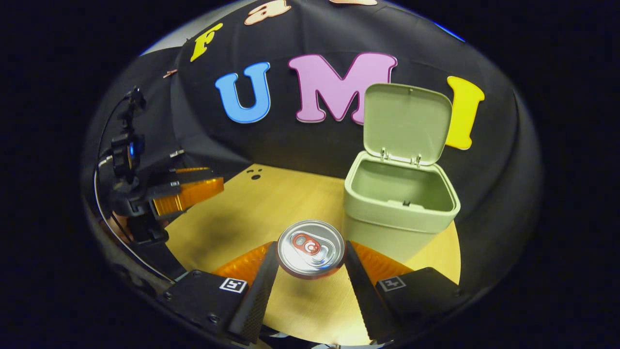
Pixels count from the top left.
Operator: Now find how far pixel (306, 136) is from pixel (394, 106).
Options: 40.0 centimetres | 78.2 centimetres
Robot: 40.0 centimetres
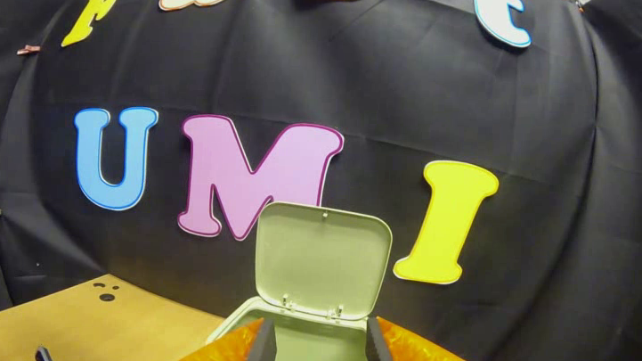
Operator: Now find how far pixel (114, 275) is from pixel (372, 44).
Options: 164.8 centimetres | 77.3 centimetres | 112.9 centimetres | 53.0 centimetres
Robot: 112.9 centimetres
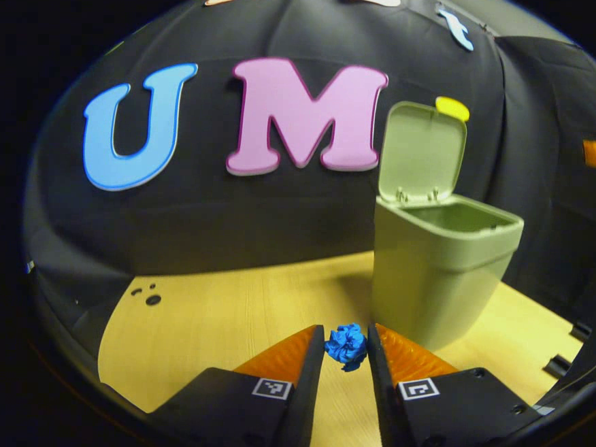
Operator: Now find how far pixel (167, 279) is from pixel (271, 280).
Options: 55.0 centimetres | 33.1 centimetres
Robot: 33.1 centimetres
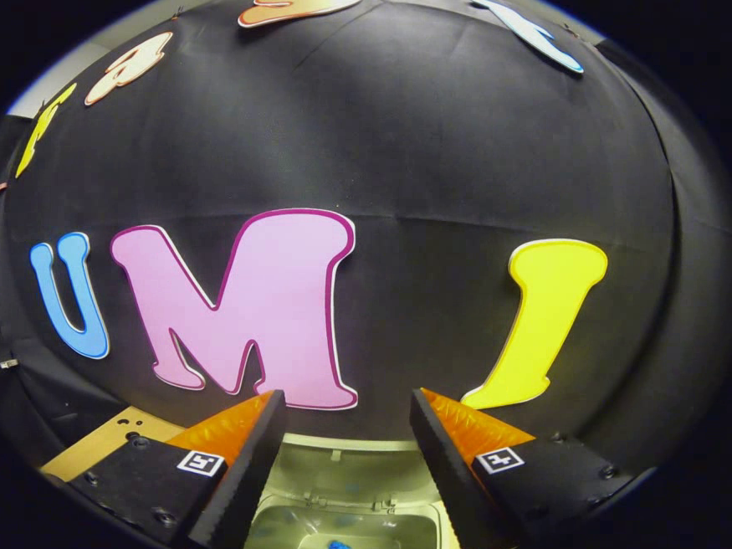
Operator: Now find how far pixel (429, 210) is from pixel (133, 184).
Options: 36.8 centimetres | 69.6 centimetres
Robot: 36.8 centimetres
